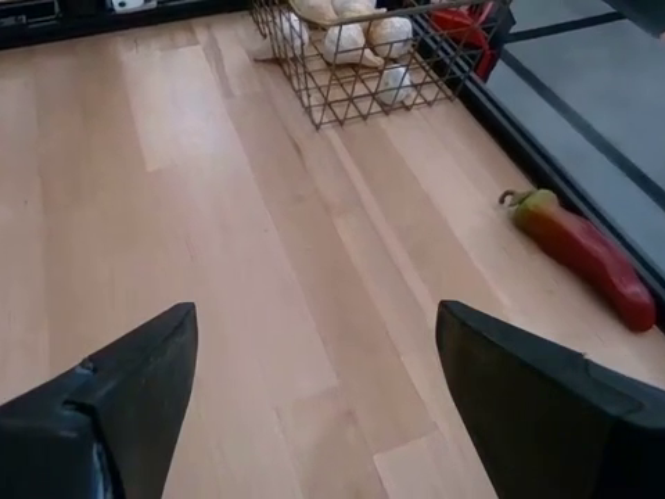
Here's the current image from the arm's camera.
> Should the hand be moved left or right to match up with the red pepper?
right
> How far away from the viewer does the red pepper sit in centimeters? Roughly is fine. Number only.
35
